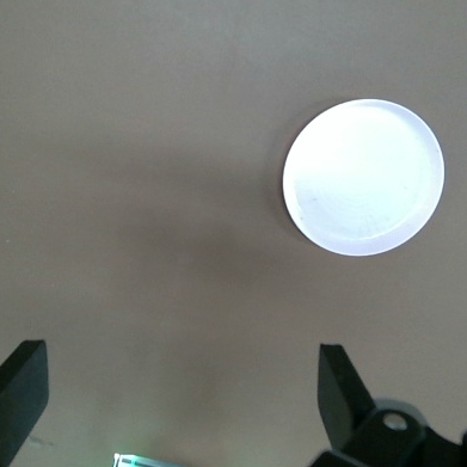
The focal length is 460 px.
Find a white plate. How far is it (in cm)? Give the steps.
Location: (364, 164)
Opposite edges: (283, 177), (443, 177)
Size in pixels = 443 - 283 = 160 px
Real size ≈ 18.7 cm
Distance from the camera = focal length · real size / size in pixels = 460 · 18.7 / 160 = 53.8 cm
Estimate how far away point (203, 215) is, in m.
0.565
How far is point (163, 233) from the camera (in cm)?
57.1
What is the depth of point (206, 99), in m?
0.533
